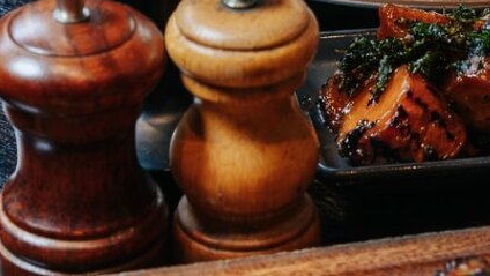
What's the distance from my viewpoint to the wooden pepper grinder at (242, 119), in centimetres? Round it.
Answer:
58
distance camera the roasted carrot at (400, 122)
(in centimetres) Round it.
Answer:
63
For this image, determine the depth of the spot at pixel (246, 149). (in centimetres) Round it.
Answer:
59
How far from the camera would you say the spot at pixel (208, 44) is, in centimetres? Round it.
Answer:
57
